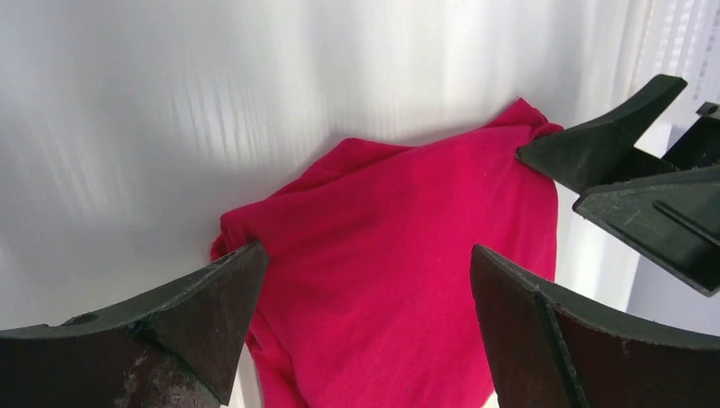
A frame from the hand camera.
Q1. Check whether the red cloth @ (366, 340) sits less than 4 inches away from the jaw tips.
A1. Yes.

